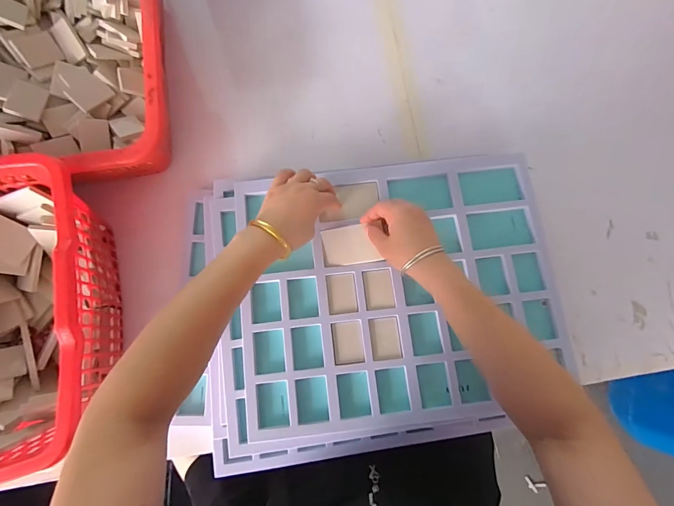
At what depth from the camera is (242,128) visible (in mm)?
628

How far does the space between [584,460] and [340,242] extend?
340 millimetres

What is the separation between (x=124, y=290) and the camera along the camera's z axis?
548 millimetres

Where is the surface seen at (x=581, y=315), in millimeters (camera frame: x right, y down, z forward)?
(370, 94, 530)

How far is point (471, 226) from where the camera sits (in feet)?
1.709

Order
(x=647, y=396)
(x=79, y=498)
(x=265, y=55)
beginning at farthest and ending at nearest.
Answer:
(x=647, y=396) > (x=265, y=55) > (x=79, y=498)

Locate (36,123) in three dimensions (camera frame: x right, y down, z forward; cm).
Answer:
(-43.0, -18.5, 50.2)

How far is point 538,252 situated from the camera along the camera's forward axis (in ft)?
1.603

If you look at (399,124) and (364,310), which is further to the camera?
(399,124)

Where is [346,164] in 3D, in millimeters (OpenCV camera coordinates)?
(16, -152, 602)

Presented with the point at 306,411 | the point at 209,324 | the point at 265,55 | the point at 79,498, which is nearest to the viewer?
the point at 79,498

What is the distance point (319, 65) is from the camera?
0.635 meters

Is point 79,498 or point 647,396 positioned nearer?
point 79,498

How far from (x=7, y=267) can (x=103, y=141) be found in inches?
8.84

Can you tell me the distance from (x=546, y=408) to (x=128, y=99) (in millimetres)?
692

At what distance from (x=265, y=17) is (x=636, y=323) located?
0.810 metres

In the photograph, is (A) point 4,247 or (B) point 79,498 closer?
(B) point 79,498

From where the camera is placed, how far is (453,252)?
500 mm

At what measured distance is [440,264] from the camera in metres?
0.400

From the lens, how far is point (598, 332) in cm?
52.5

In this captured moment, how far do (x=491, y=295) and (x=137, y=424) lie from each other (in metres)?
0.440

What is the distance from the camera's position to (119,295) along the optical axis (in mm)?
545

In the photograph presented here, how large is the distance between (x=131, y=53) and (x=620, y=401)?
1494 millimetres
